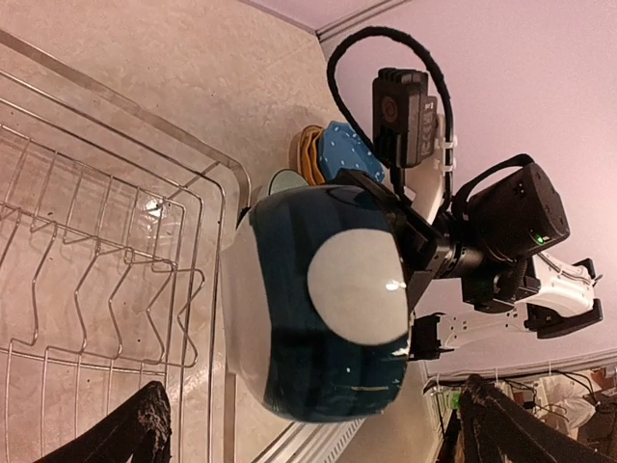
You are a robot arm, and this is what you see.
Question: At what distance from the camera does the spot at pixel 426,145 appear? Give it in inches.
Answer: Estimated at 7 in.

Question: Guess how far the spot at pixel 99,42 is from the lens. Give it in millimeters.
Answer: The depth is 300 mm.

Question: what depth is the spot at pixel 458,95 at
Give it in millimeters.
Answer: 706 mm, roughly.

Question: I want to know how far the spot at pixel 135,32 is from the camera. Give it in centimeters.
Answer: 34 cm, roughly.

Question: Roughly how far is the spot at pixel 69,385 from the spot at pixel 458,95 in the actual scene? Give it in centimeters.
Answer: approx 86 cm

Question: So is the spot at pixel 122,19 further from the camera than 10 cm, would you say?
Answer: yes

